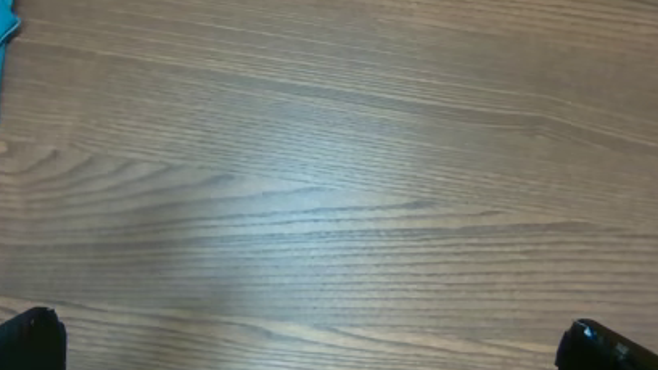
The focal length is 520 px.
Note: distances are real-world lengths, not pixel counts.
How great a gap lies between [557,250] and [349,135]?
0.234 meters

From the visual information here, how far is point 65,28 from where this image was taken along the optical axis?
442 millimetres

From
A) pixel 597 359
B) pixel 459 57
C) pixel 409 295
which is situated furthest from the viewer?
pixel 459 57

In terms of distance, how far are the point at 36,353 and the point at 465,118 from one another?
47.6cm

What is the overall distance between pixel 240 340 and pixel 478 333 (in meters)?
0.217

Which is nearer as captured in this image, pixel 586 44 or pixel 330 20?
pixel 330 20

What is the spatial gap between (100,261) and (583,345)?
41.0cm

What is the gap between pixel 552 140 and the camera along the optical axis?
0.535 metres

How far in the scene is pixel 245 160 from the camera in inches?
18.26

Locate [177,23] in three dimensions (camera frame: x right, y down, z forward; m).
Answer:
(-0.138, -0.147, 0.465)

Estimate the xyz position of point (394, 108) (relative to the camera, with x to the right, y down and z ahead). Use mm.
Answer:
(63, -74, 501)

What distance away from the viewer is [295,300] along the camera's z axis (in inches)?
18.05

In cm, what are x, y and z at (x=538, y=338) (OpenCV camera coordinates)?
(19.6, 14.4, 50.4)

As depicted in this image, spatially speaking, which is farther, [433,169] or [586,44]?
[586,44]

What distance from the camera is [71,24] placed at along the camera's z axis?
0.444 m

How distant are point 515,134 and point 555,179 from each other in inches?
2.39

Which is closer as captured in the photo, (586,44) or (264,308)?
(264,308)

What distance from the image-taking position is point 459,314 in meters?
0.490

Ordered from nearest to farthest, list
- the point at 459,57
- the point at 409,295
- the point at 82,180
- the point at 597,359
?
the point at 597,359, the point at 82,180, the point at 409,295, the point at 459,57

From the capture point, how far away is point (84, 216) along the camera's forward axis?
0.428m

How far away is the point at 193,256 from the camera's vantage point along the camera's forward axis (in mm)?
444

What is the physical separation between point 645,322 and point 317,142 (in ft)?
1.223

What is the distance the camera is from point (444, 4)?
0.527 m
